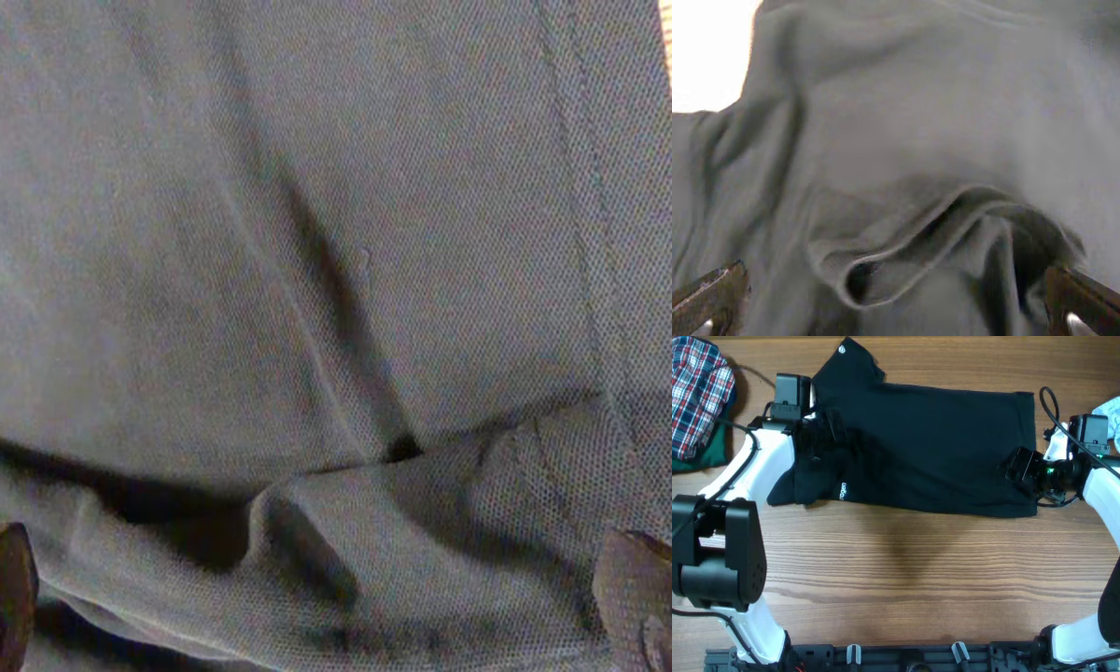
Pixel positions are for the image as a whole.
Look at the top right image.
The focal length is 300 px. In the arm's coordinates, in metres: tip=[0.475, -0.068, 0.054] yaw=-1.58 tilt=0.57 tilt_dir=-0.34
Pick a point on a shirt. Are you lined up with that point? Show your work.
Shirt: at (926, 242)
Spot straight below the gripper: (873, 244)
Offset right in the image ~ 0.027 m
Offset up in the image ~ 0.000 m
Image right, in the arm's axes = (cos(yaw), sin(yaw)) = (cos(-1.58), sin(-1.58)) = (-0.009, -1.000)
Image up, in the arm's axes = (-sin(yaw), cos(yaw)) = (1.000, -0.009)
Move = offset right * image right + offset up * image up = 0.027 * (-0.009, -1.000) + 0.000 * (1.000, -0.009) = (0.000, -0.027) m
Target = tip + move = (0.475, -0.068) + (0.000, -0.027) = (0.475, -0.095) m
Distance to move = sqrt(0.000**2 + (-0.027)**2) = 0.027 m
Lined up (within 0.02 m)? 0.027 >= 0.02, so no
